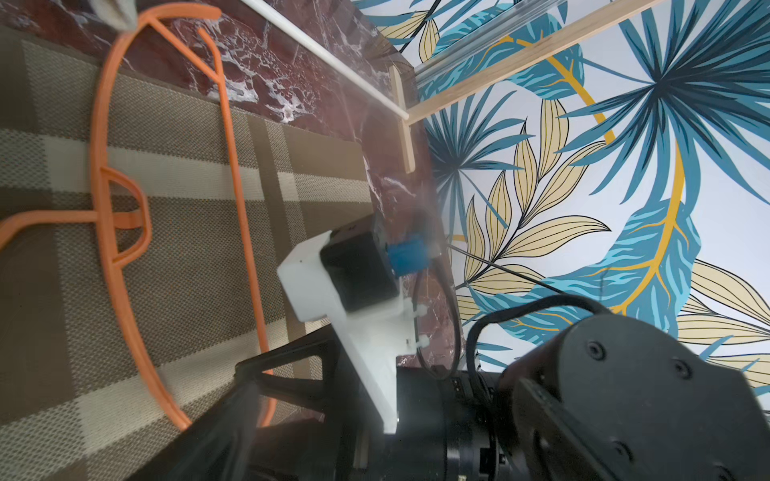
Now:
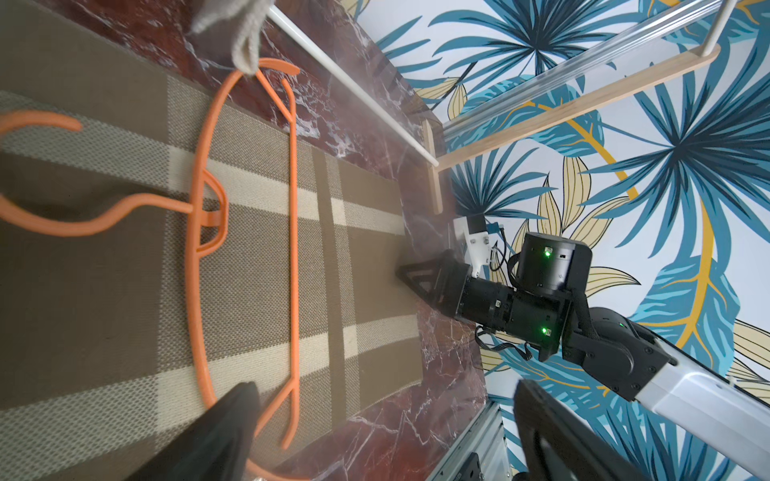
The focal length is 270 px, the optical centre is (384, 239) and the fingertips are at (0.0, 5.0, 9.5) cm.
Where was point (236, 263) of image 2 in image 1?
[161, 263]
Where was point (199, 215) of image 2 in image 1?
[108, 221]
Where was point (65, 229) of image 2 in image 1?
out of view
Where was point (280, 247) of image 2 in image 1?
[217, 237]
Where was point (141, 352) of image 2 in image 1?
[51, 380]
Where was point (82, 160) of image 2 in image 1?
out of view
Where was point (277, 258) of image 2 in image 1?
[215, 250]
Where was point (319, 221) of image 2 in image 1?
[263, 200]
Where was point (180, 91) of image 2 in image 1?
[45, 62]
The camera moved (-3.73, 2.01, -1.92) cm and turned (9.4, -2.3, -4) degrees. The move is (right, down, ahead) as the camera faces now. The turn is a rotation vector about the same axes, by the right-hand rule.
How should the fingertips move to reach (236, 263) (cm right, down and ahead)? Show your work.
Match in image 1: (161, 263)
Lens distortion: small
With the camera's turn undone = (161, 263) rotated by (-9.4, 2.3, 4) degrees = (171, 292)
Parallax in x = 171 − 236 = -65 px
Pixels from centre = 171 − 384 = -213 px
Depth = (focal length × move right − pixels from centre × move ahead) ÷ parallax = (270 × (-3.73) − (-213) × (-1.92)) ÷ (-65) = (-1007.1 − 408.96) ÷ (-65) = -1416.06 ÷ (-65) = 21.8 cm
Right of the camera = (x − centre x) × depth ÷ focal length = (236 − 384) × 21.8 ÷ 270 = -11.9 cm
Down from the camera = (y − centre y) × depth ÷ focal length = (263 − 239) × 21.8 ÷ 270 = 1.9 cm
From the fingertips = (right, down, depth) − fingertips = (-11.9, 1.9, 21.8) − (0.0, 5.0, 9.5) = (-11.9, -3.1, 12.3) cm
Between the fingers? no
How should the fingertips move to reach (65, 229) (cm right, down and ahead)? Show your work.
Match in image 1: out of view, so can't triangulate
Estimated depth ≈ 13.6 cm
Right of the camera = (x − centre x) × depth ÷ focal length = (65 − 384) × 13.6 ÷ 270 = -16.1 cm
Down from the camera = (y − centre y) × depth ÷ focal length = (229 − 239) × 13.6 ÷ 270 = -0.5 cm
From the fingertips = (right, down, depth) − fingertips = (-16.1, -0.5, 13.6) − (0.0, 5.0, 9.5) = (-16.1, -5.5, 4.1) cm
Between the fingers? no
